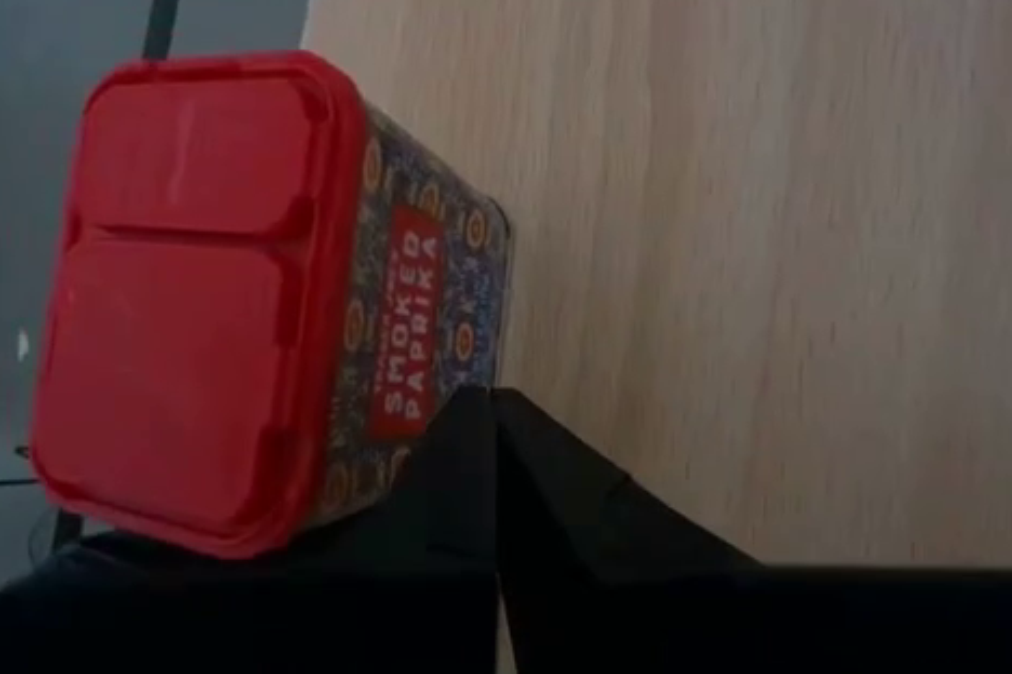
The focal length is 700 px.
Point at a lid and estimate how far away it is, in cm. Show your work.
Pixel: (212, 204)
Endpoints: (164, 539), (228, 60)
Span in the image = √((228 - 164)² + (539 - 60)²) = 483 px
Actual span ≈ 6.0 cm
Depth = focal length × actual span / span in the image = 700 × 6.0 / 483 = 8.7 cm
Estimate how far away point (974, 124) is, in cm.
12.6
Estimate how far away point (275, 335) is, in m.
0.082
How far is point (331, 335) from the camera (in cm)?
8.6
